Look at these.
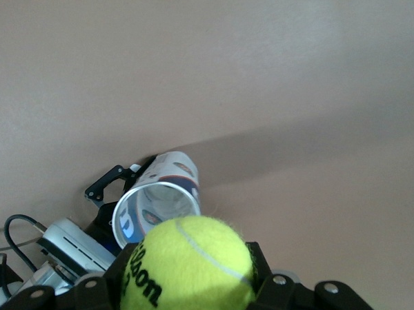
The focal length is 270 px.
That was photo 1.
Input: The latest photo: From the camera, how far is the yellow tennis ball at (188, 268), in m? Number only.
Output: 0.11
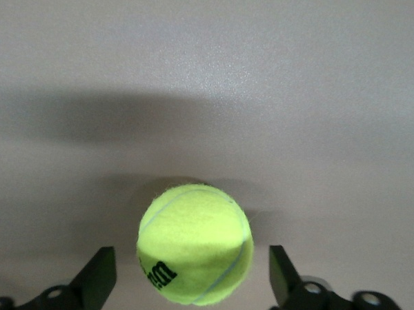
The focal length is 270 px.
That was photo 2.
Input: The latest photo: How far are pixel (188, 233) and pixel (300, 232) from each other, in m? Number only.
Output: 0.10
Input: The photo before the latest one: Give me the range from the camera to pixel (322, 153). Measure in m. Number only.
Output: 0.44
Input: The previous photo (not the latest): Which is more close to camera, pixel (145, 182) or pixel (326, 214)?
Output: pixel (145, 182)
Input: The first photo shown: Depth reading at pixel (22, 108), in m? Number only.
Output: 0.40
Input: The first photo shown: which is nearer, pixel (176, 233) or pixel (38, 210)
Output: pixel (176, 233)
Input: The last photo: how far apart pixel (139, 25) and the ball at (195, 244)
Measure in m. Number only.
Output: 0.13
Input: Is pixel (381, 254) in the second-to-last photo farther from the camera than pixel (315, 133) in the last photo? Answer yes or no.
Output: yes
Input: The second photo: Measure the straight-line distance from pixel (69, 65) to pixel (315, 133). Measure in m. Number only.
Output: 0.16
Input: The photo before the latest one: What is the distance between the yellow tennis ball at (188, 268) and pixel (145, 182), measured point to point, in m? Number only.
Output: 0.17
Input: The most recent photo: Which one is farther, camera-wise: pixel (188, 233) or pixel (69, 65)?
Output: pixel (69, 65)
